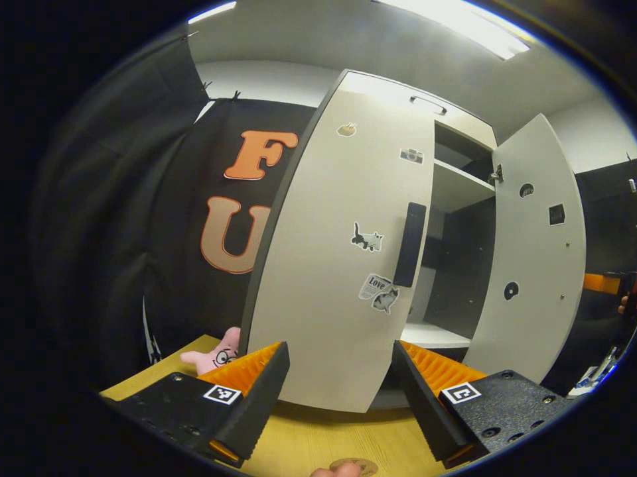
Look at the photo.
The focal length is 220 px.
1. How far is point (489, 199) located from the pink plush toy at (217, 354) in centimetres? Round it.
~82 centimeters
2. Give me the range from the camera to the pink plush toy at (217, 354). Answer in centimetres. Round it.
~38 centimeters
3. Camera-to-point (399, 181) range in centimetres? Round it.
~37 centimeters
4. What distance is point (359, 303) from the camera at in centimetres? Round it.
~33 centimeters
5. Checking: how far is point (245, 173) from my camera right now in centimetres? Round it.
~80 centimeters
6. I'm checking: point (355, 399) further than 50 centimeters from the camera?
No
